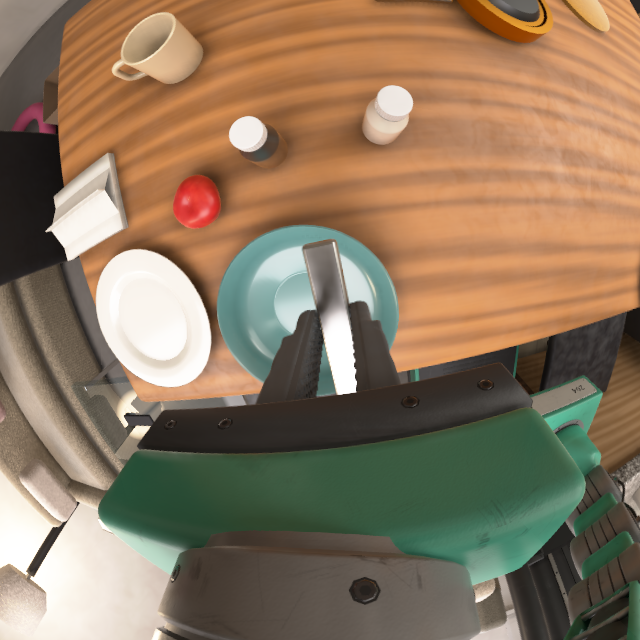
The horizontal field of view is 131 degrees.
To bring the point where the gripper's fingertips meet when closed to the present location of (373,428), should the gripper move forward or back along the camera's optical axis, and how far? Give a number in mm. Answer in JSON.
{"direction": "back", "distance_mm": 125}

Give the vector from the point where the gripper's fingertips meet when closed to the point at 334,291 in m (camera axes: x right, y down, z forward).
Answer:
(-0.002, -0.019, -0.012)

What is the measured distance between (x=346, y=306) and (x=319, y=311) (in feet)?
0.058

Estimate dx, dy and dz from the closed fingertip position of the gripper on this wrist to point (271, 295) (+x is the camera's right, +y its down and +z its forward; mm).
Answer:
(-75, -34, 181)

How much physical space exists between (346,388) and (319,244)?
0.341 feet

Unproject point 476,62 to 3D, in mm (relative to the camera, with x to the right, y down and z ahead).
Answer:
(217, -356, 225)

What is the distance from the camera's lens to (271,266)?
1.133ft

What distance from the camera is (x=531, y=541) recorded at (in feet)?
0.104

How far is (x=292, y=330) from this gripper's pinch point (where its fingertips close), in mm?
207

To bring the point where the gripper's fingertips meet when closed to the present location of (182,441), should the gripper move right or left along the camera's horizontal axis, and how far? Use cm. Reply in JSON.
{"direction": "left", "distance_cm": 4.9}

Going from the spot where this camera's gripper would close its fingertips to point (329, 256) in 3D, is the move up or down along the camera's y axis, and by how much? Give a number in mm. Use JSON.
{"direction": "up", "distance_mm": 40}

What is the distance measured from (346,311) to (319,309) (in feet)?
0.057

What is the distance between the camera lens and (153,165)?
0.311 m

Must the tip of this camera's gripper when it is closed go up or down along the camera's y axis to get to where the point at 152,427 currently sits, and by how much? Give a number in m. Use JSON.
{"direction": "down", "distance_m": 0.033}

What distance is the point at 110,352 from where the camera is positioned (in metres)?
1.388

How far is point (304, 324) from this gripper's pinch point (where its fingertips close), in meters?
0.032

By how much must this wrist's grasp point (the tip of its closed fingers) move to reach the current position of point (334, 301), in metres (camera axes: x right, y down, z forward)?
(-0.002, -0.013, -0.009)

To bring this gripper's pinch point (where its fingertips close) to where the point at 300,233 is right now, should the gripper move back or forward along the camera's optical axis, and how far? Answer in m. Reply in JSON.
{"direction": "forward", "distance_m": 0.118}

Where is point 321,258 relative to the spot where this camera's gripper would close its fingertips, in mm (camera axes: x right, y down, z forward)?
(-10, -39, -19)

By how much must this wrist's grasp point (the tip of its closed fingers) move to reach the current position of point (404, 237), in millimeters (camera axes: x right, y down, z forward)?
(97, -107, 150)
